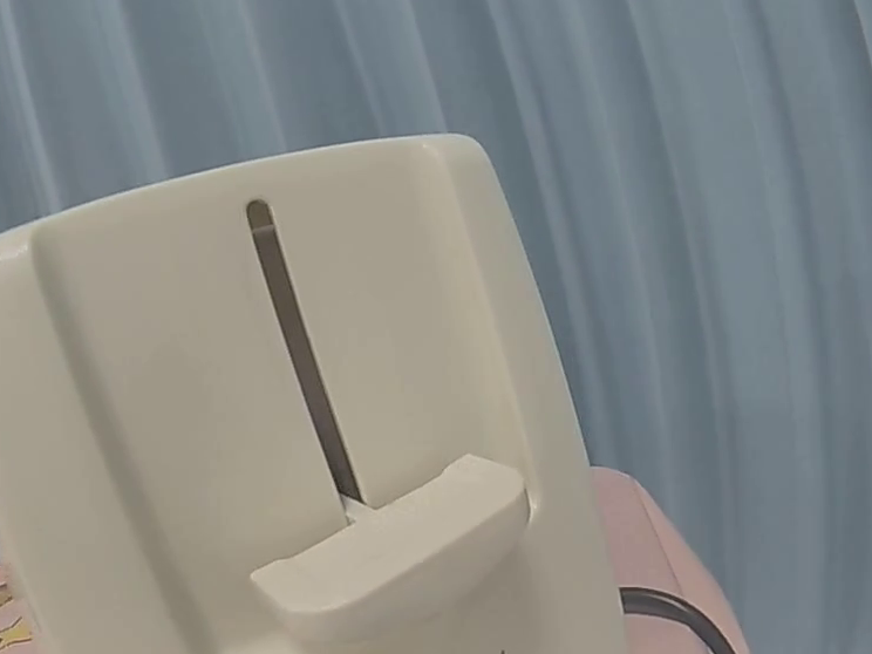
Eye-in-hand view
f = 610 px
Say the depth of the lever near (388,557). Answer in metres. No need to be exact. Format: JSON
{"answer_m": 0.09}

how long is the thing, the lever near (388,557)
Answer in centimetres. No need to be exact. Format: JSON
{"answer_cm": 5}

